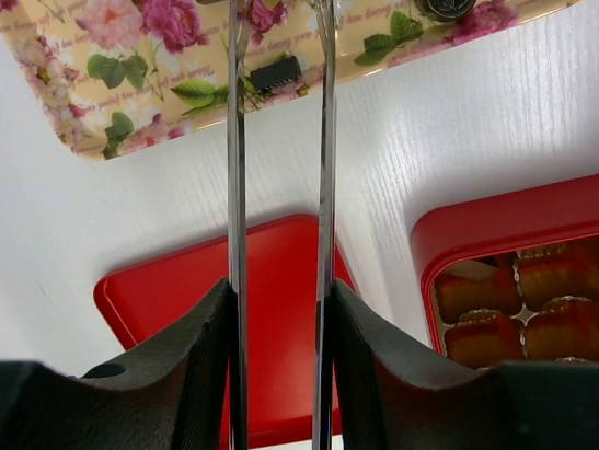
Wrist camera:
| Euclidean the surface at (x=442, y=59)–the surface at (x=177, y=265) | 209 mm. |
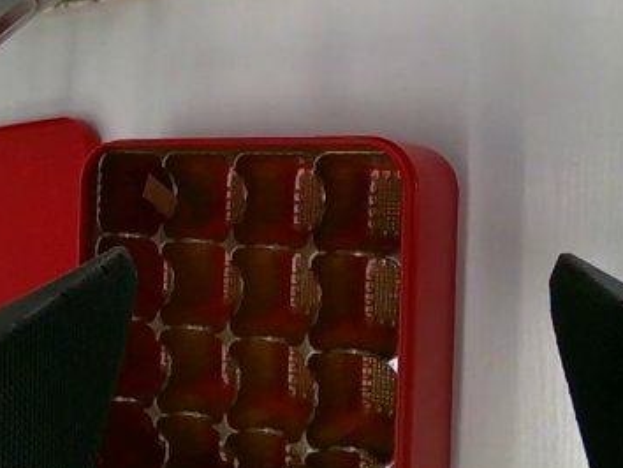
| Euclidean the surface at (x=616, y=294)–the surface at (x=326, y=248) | 213 mm. |
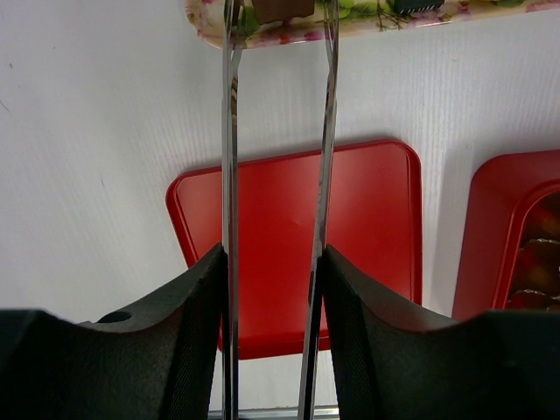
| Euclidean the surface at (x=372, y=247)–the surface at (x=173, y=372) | 234 mm. |
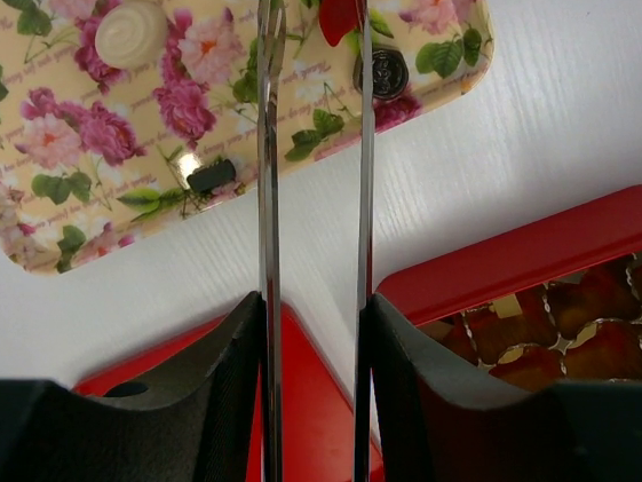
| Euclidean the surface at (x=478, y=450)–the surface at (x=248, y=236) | 233 mm. |
